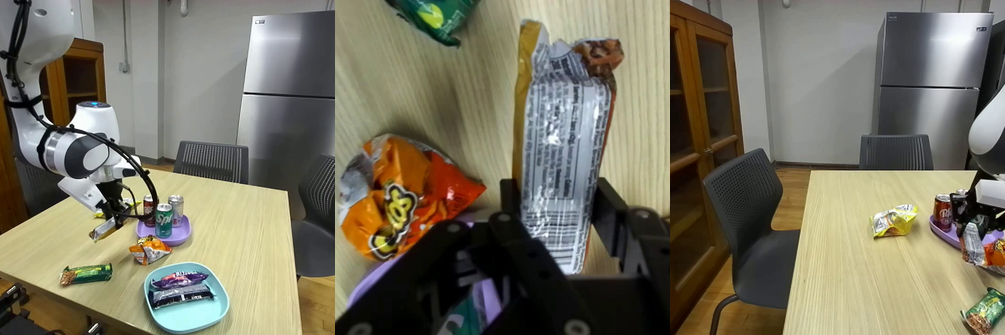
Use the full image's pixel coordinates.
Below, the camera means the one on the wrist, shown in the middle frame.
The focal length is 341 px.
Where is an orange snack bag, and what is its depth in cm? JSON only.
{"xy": [400, 200], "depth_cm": 20.7}
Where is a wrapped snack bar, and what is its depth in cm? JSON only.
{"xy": [563, 125], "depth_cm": 13.8}
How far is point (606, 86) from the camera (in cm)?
13.4
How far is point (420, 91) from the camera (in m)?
0.235
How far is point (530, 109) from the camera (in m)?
0.136
